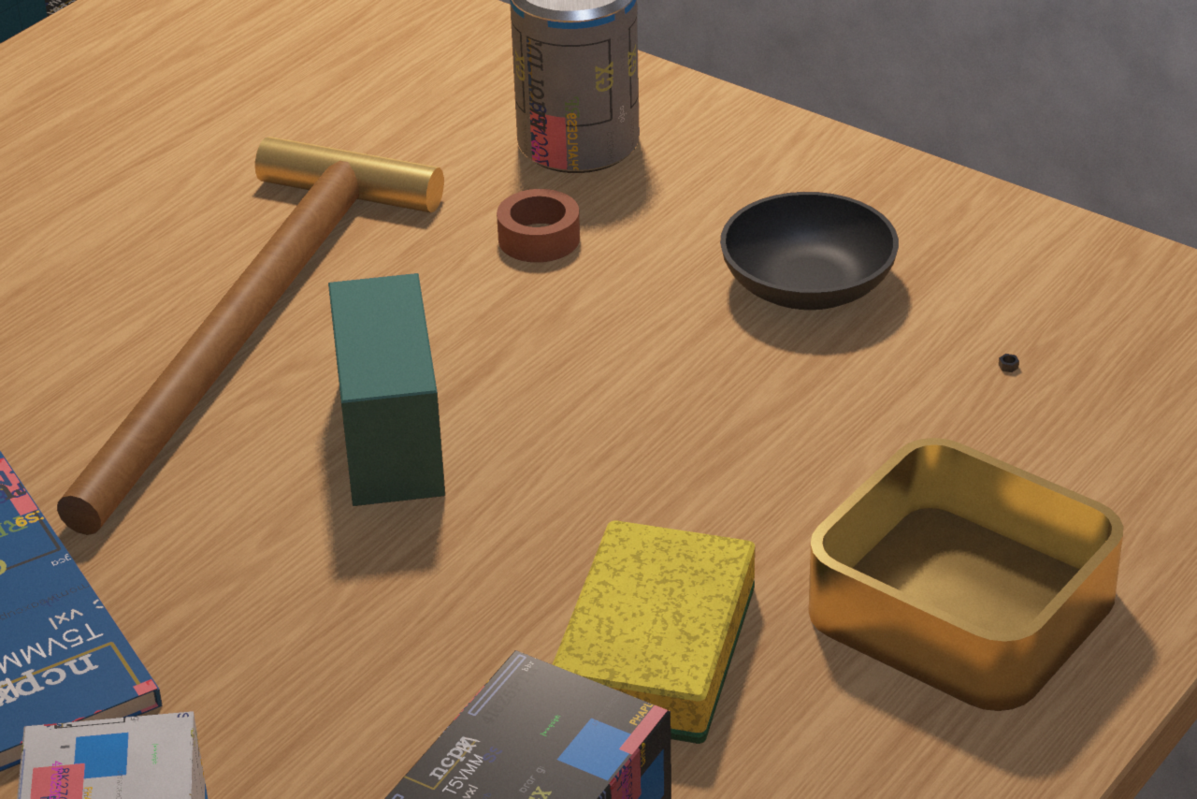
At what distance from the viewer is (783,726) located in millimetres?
1208

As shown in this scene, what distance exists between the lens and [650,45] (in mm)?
2051

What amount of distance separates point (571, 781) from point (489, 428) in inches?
20.59

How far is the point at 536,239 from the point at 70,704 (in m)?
0.419

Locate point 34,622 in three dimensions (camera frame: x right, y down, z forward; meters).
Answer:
(-0.269, 0.106, 1.259)

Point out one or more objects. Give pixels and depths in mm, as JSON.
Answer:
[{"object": "tray", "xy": [966, 568], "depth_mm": 1286}, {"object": "block", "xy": [387, 389], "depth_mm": 1304}]

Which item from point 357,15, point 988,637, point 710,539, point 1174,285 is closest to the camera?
point 988,637

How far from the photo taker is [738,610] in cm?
124.1

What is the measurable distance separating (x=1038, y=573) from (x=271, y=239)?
1.575 feet

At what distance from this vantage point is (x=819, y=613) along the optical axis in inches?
49.25

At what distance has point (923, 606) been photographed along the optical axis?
1205 mm

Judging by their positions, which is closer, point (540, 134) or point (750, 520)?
point (750, 520)

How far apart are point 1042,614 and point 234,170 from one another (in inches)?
24.41

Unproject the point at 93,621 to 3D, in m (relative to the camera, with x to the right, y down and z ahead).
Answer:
(-0.240, 0.106, 1.258)

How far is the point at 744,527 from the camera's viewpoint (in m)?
1.319

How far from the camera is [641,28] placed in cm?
204.7

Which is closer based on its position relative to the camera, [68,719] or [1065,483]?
[68,719]

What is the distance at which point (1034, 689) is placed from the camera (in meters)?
1.215
